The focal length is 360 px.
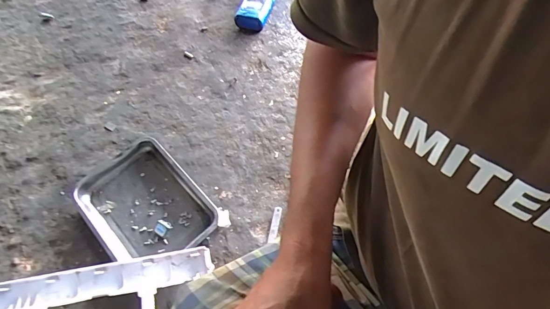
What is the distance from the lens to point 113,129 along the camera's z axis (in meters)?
1.08

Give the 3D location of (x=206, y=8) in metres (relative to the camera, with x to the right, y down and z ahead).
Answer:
(-0.258, -0.549, 1.364)

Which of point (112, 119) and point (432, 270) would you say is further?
point (112, 119)

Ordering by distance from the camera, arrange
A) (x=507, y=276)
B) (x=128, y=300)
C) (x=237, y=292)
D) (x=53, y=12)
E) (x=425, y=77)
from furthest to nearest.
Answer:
(x=53, y=12)
(x=128, y=300)
(x=237, y=292)
(x=507, y=276)
(x=425, y=77)

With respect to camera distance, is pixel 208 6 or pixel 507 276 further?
pixel 208 6

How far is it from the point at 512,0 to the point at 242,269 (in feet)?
1.21

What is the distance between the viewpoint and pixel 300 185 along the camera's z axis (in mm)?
354

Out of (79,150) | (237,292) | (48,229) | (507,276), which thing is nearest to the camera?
(507,276)

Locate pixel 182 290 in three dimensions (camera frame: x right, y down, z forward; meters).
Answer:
(-0.106, 0.157, 0.420)

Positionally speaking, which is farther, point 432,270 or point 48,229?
point 48,229

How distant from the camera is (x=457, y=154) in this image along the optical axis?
20.0 cm

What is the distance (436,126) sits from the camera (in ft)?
0.67

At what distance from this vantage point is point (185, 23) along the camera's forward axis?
52.07 inches

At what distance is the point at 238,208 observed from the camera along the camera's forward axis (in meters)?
0.96

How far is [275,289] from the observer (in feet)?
1.02

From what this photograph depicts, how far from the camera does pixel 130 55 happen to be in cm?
123.7

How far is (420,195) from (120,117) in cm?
104.6

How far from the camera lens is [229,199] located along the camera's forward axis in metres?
0.98

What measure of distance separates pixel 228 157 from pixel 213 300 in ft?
2.17

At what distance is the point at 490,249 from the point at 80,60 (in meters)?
1.32

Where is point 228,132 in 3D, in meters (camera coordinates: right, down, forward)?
(-0.140, -0.066, 1.087)

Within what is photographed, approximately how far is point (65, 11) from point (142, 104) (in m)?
0.55

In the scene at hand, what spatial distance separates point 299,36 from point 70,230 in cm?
92.6
